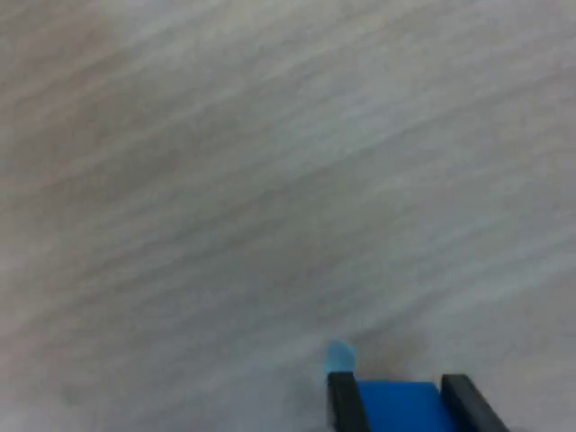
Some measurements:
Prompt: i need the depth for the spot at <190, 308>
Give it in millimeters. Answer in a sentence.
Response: The spot at <190, 308> appears at a camera distance of 173 millimeters.

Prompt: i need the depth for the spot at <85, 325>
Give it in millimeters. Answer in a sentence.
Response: The spot at <85, 325> appears at a camera distance of 173 millimeters.

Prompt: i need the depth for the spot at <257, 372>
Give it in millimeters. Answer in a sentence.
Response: The spot at <257, 372> appears at a camera distance of 179 millimeters.

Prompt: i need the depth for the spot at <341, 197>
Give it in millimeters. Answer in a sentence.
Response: The spot at <341, 197> appears at a camera distance of 164 millimeters.

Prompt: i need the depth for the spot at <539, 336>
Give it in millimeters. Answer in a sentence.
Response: The spot at <539, 336> appears at a camera distance of 179 millimeters.

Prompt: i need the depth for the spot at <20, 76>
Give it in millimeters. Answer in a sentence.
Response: The spot at <20, 76> appears at a camera distance of 153 millimeters.

